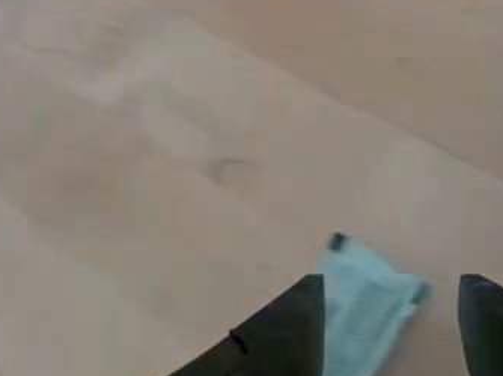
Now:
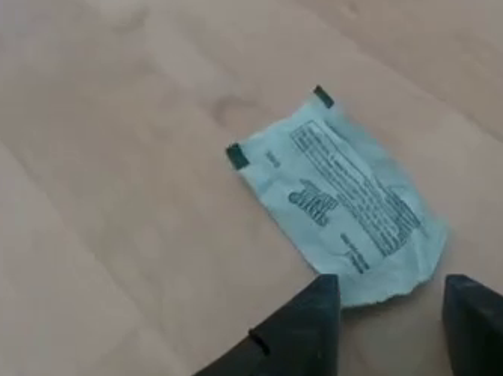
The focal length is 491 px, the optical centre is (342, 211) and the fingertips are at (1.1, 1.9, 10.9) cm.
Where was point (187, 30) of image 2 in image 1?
[171, 104]
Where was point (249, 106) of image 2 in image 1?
[239, 162]
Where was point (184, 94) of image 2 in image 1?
[183, 162]
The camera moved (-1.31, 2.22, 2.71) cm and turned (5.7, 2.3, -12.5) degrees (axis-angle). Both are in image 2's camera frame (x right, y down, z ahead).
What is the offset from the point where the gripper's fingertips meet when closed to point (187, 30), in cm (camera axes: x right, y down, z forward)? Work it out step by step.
Match in image 1: (171, 104)
Lens distortion: small
Without the rotation = (171, 104) rotated by (-5.7, -2.3, 12.5) degrees = (174, 117)
Disparity in y = 117 - 30 = 87 px
Pixels from centre = 117 - 211 = -94 px
Depth = (focal length × move down - pixels from centre × move ahead) / disparity = (491 × 2.22 - (-94) × 2.71) / 87 = (1090.02 - (-254.74)) / 87 = 1344.76 / 87 = 15.5 cm
Right of the camera = (x - centre x) × depth / focal length = (187 - 342) × 15.5 / 491 = -4.9 cm
Down from the camera = (y - centre y) × depth / focal length = (30 - 211) × 15.5 / 491 = -5.7 cm
Offset = (right, down, depth) - fingertips = (-4.9, -5.7, 15.5) - (1.1, 1.9, 10.9) = (-6.0, -7.6, 4.6) cm
Between the fingers? no
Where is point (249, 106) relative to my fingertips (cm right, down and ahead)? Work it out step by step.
Match in image 1: (239, 162)
Lens distortion: small
Without the rotation = (239, 162) rotated by (-5.7, -2.3, 12.5) degrees = (227, 187)
Disparity in y = 187 - 106 = 81 px
Pixels from centre = 187 - 211 = -24 px
Depth = (focal length × move down - pixels from centre × move ahead) / disparity = (491 × 2.22 - (-24) × 2.71) / 81 = (1090.02 - (-65.04)) / 81 = 1155.06 / 81 = 14.3 cm
Right of the camera = (x - centre x) × depth / focal length = (249 - 342) × 14.3 / 491 = -2.7 cm
Down from the camera = (y - centre y) × depth / focal length = (106 - 211) × 14.3 / 491 = -3.1 cm
Offset = (right, down, depth) - fingertips = (-2.7, -3.1, 14.3) - (1.1, 1.9, 10.9) = (-3.8, -5.0, 3.4) cm
Between the fingers? no
